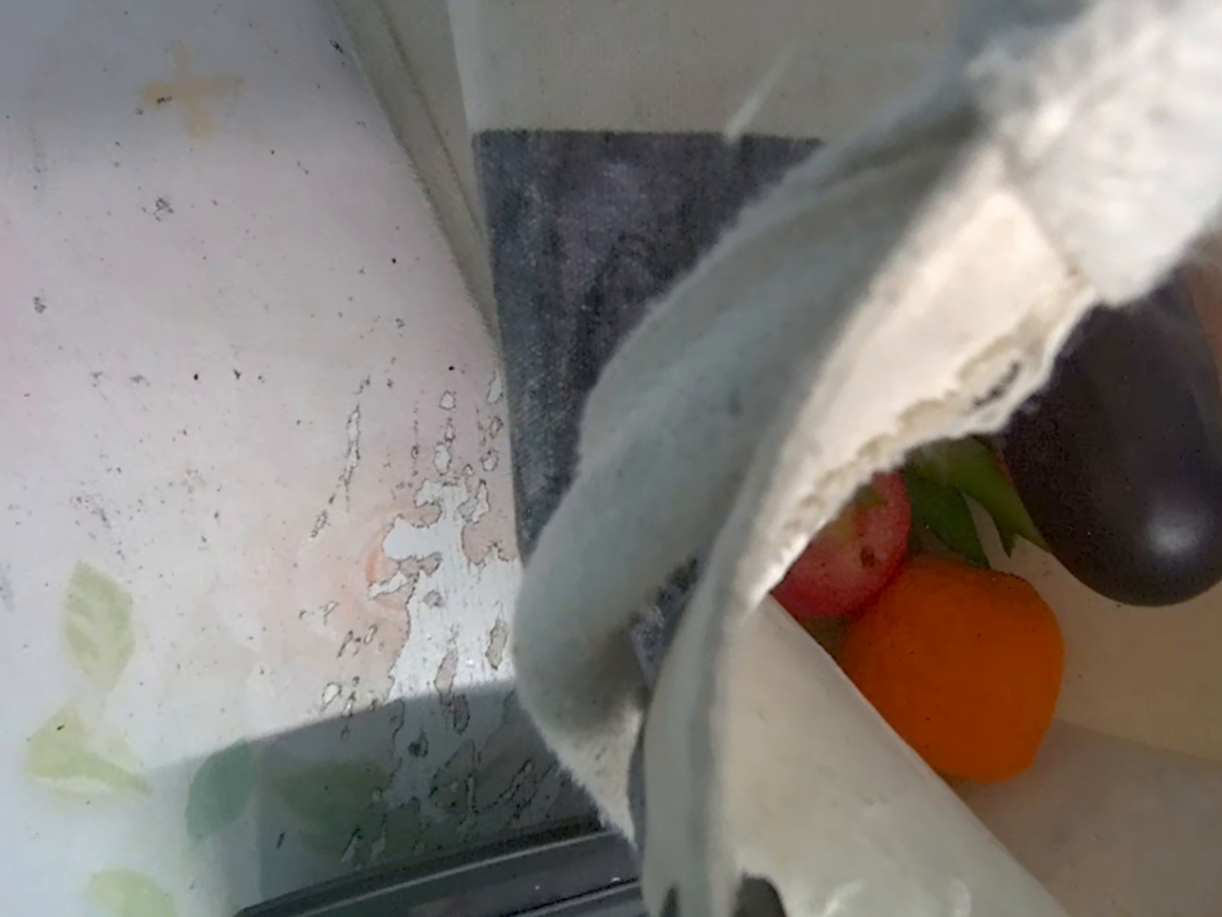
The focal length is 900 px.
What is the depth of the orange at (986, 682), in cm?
24.2
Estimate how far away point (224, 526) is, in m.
0.249
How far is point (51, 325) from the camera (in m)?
0.233
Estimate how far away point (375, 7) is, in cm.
25.5
